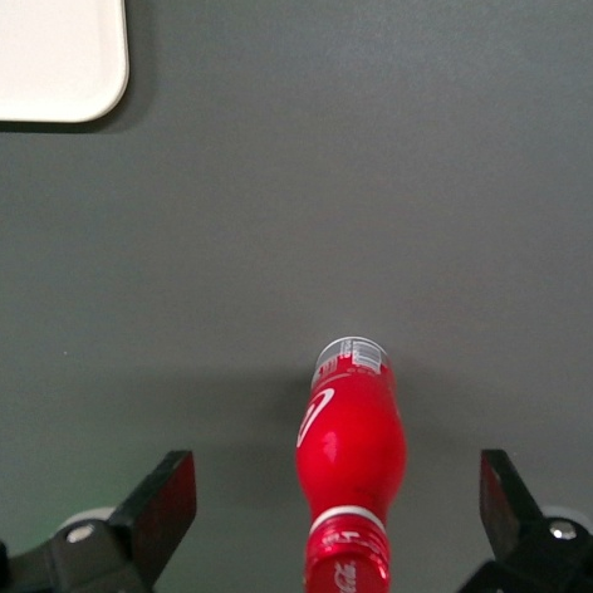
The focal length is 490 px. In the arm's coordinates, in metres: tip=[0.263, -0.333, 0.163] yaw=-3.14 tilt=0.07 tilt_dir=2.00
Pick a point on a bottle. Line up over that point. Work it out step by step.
Bottle: pixel (349, 445)
Going straight down, the gripper lands at: (341, 324)
Gap right in the picture ≈ 0.005 m
Gap up in the picture ≈ -0.014 m
Picture right, in the arm's axes = (cos(yaw), sin(yaw)) = (cos(-3.14), sin(-3.14)) = (-1.000, -0.002)
Picture up, in the arm's axes = (-sin(yaw), cos(yaw)) = (0.002, -1.000)
Move = gap right * picture right + gap up * picture up = 0.005 * (-1.000, -0.002) + (-0.014) * (0.002, -1.000) = (-0.005, 0.014) m
Goal = tip + move = (0.263, -0.333) + (-0.005, 0.014) = (0.258, -0.319) m
Length of the move = sqrt((-0.005)^2 + 0.014^2) = 0.015 m
Lined up before moving (within 0.02 m)? 0.015 < 0.02, so yes
